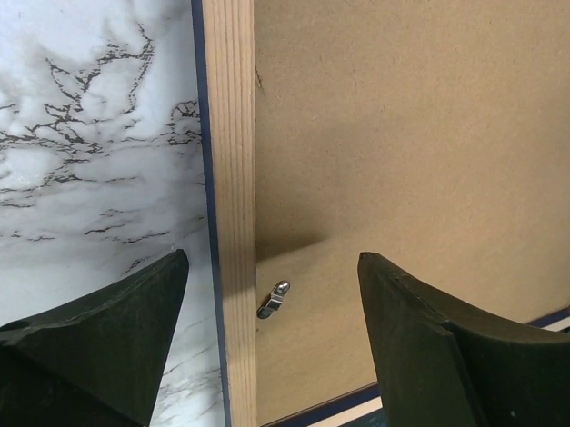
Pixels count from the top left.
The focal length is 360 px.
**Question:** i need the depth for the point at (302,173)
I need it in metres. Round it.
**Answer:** 0.15 m.

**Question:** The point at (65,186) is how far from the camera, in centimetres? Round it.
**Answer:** 12 cm.

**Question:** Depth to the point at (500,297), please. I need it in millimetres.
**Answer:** 268 mm.

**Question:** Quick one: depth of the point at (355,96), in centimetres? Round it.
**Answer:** 14 cm.

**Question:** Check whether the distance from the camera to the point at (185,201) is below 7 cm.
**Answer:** Nope.

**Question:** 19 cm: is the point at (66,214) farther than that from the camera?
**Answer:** Nope.

